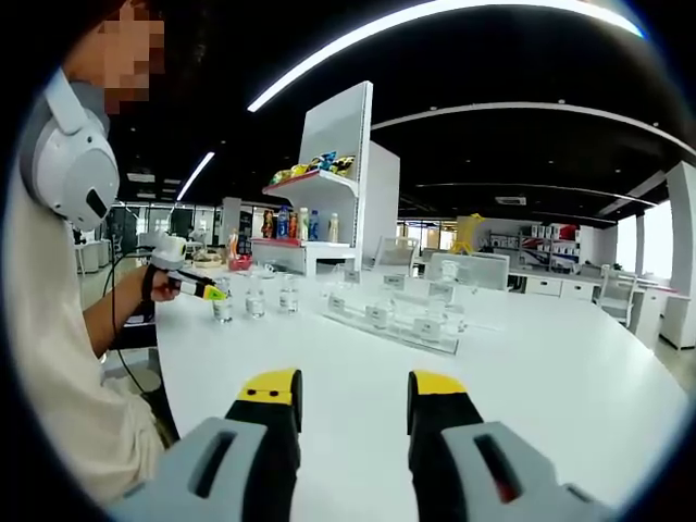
**I'd like to know which is nearer the camera: the point at (272, 346) or the point at (500, 326).**
The point at (272, 346) is nearer the lens.

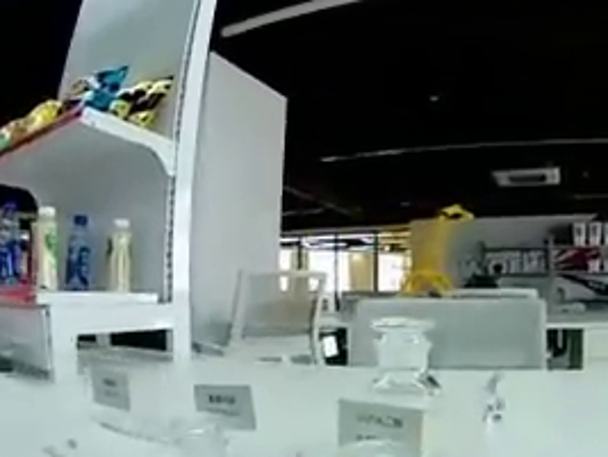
**I'd like to know which is nearer the camera: the point at (165, 32) or the point at (497, 142).**
The point at (165, 32) is nearer the lens.

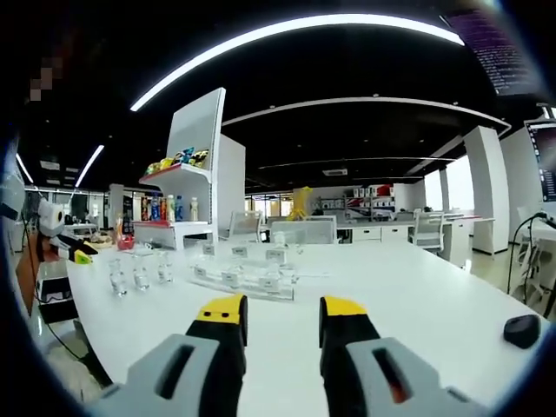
**I'd like to know which is nearer the camera: the point at (254, 59) or the point at (215, 96).**
The point at (215, 96) is nearer the lens.

